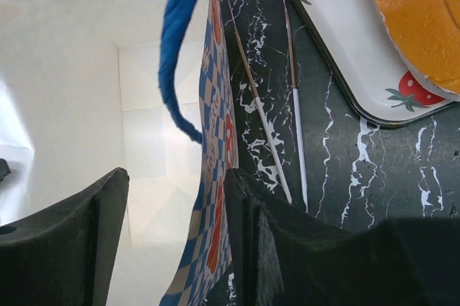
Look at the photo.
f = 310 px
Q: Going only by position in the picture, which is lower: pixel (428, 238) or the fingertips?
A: In the picture, pixel (428, 238) appears lower than the fingertips.
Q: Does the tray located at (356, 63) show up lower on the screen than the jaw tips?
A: No.
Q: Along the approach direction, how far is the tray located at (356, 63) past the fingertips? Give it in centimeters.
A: It's 20.0 centimeters.
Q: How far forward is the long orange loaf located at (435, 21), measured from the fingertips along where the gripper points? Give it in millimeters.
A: Around 173 millimeters to go.
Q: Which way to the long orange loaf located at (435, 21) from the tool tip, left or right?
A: Going by the photo, right.
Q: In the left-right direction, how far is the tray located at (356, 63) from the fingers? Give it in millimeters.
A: Should be 194 millimeters right.
